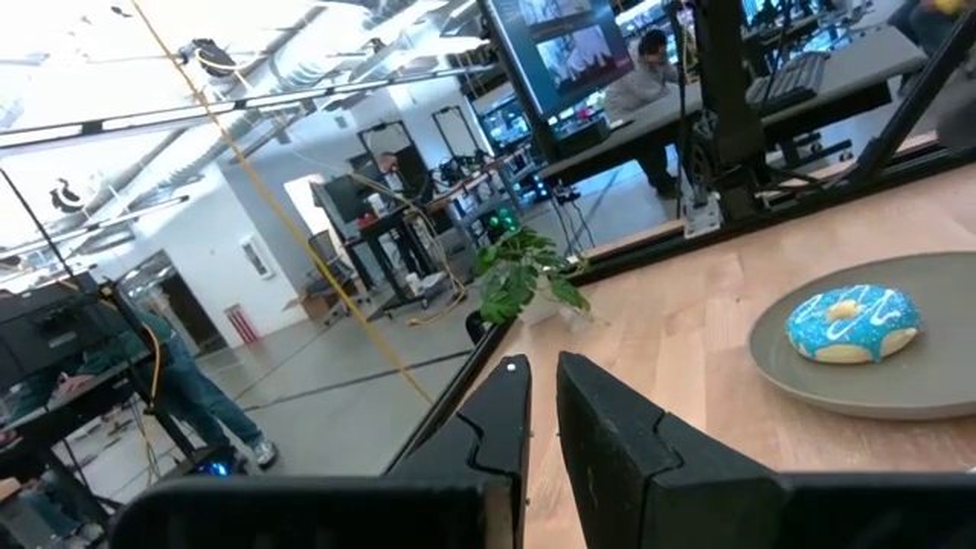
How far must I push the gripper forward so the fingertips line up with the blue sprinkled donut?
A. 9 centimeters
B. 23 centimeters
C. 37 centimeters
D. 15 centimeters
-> B. 23 centimeters
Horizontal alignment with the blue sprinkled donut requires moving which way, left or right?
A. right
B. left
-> A. right
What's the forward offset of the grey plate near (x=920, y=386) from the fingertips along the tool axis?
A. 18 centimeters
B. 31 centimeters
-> A. 18 centimeters
